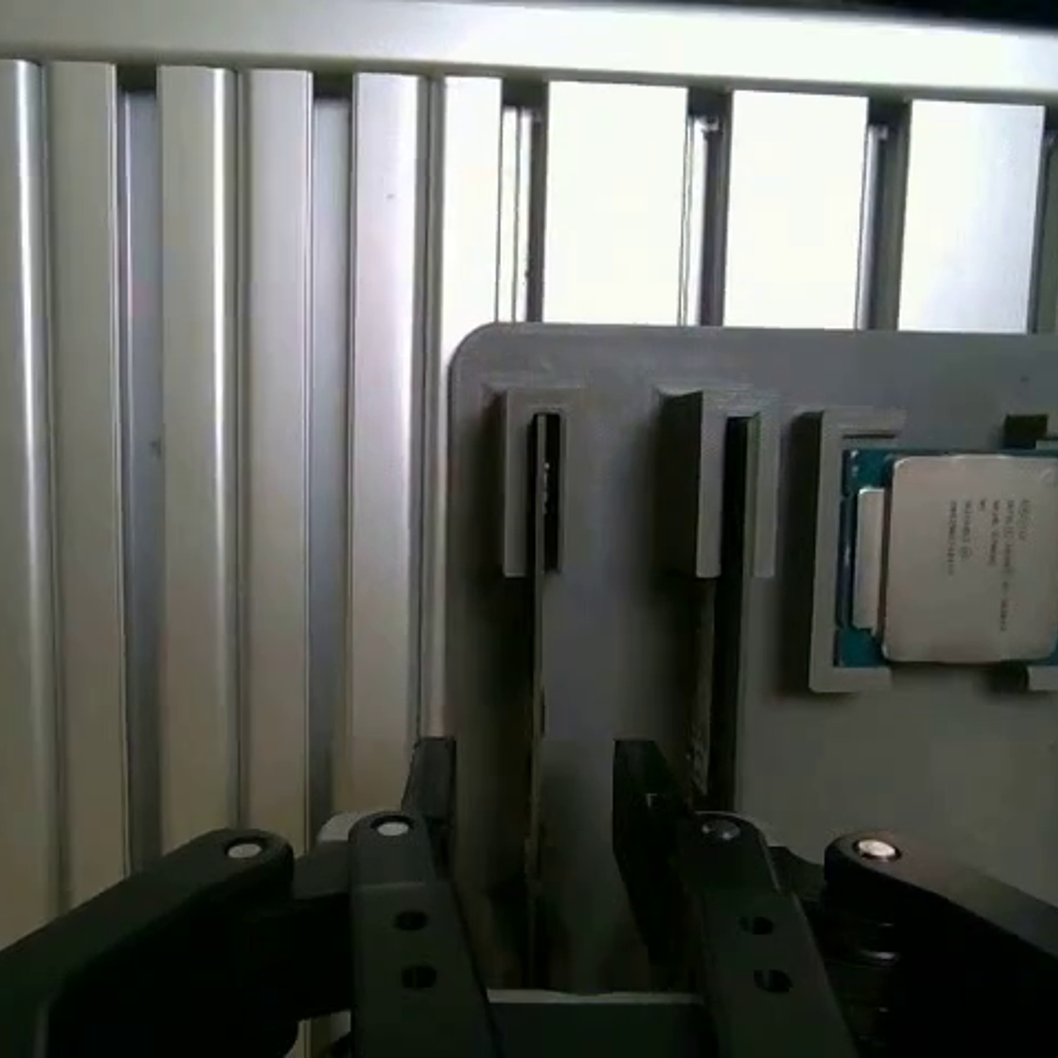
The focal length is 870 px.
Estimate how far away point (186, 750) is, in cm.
19.4
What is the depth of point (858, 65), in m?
0.187
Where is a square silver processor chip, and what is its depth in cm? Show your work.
Position in the image: (979, 523)
Endpoints: (971, 661), (980, 454)
Size in pixels = sqrt((980 - 971)**2 + (661 - 454)**2) = 207 px
Real size ~ 4.2 cm
Distance from the camera = focal length * real size / size in pixels = 870 * 4.2 / 207 = 17.7 cm
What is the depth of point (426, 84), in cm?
18.4
